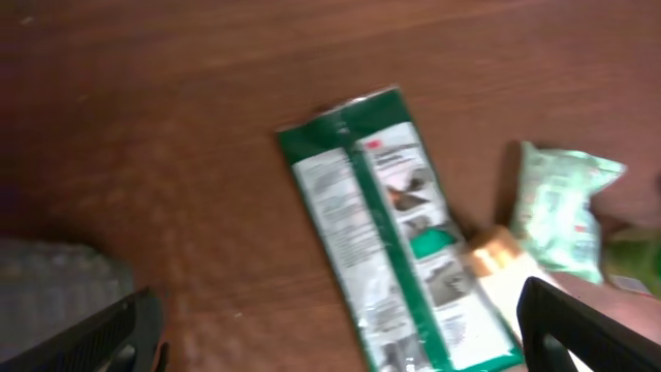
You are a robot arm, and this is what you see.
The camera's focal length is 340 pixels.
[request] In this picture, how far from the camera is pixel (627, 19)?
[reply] around 14.4 inches
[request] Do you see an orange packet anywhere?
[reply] no
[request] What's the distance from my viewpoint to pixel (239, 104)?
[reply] around 14.9 inches
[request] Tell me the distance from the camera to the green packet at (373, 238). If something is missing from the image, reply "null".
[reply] around 13.1 inches
